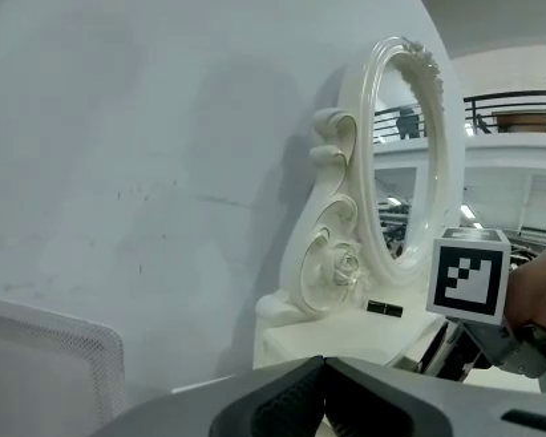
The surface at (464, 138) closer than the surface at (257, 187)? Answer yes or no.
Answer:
no
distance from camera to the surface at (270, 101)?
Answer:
approximately 12.9 inches
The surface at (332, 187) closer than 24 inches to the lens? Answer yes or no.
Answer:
yes
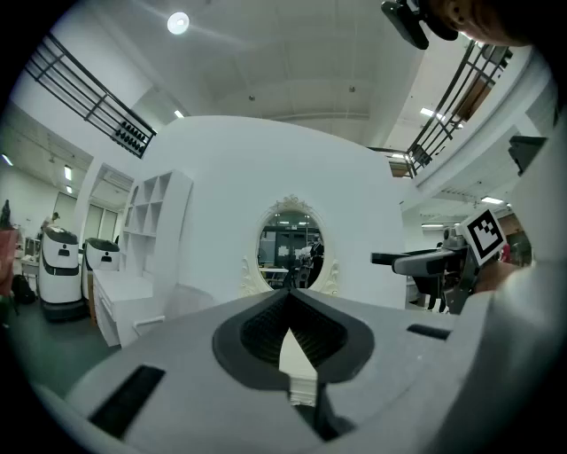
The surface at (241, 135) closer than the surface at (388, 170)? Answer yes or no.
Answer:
no
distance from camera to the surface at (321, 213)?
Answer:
approximately 34.9 inches
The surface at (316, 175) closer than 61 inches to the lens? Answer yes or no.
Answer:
yes
